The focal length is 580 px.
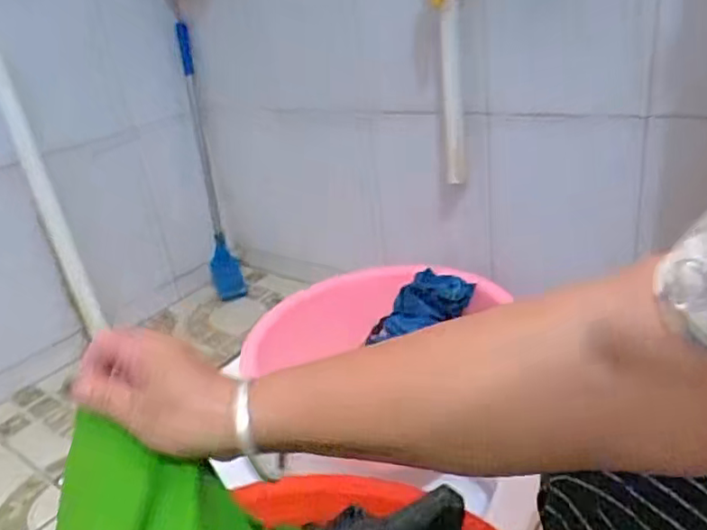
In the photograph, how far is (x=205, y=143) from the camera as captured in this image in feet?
3.820

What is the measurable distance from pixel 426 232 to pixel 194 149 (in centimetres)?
51.8

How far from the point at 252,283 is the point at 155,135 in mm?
347

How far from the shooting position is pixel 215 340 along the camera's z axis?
106.5 cm

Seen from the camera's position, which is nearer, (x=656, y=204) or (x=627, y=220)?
(x=656, y=204)

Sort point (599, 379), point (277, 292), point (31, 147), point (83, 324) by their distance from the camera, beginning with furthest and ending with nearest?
point (277, 292) → point (83, 324) → point (31, 147) → point (599, 379)

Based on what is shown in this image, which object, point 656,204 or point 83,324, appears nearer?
point 656,204

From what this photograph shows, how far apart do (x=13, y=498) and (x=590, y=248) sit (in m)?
1.214

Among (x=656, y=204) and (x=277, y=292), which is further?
(x=277, y=292)

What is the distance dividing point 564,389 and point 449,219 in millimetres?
997

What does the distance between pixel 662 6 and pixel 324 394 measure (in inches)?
27.69

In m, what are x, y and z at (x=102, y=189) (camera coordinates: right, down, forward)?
(-0.456, -0.137, 1.059)

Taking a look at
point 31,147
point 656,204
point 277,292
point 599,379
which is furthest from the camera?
point 277,292

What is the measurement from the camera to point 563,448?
0.940 ft

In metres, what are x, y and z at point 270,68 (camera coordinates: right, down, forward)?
(-0.135, -0.323, 0.957)

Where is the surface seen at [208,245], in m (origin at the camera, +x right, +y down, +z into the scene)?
(-0.297, -0.040, 1.199)

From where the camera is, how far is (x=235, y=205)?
122.0 centimetres

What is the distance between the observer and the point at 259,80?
1.025 meters

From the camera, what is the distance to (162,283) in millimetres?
1175

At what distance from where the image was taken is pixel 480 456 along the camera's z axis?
0.300 m

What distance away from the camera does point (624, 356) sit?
265mm

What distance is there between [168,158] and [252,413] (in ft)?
2.879

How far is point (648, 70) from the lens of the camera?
0.805m
